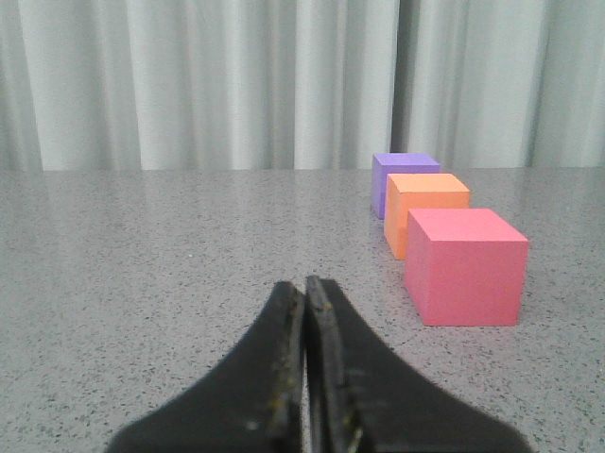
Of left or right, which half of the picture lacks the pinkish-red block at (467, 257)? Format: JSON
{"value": "left"}

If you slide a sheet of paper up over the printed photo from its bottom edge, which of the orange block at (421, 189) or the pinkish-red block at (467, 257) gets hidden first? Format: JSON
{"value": "the pinkish-red block"}

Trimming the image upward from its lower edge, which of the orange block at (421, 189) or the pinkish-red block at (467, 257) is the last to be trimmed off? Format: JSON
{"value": "the orange block"}

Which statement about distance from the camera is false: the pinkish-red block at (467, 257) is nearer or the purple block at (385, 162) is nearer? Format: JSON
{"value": "the purple block is nearer"}

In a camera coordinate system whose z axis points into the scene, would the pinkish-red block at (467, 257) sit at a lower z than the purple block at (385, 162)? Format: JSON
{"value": "yes"}

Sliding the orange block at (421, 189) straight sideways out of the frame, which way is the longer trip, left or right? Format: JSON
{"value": "left"}

